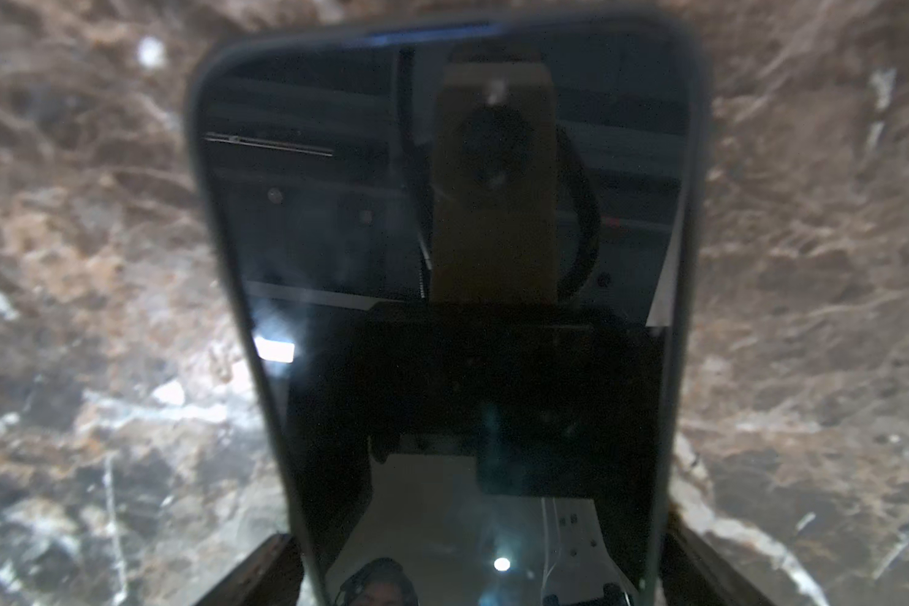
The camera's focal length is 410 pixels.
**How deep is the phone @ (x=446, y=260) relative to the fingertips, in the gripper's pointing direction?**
0.9 cm.

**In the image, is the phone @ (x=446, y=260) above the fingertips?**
Yes.

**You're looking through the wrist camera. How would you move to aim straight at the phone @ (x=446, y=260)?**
Left 0.5 cm, up 6.3 cm.

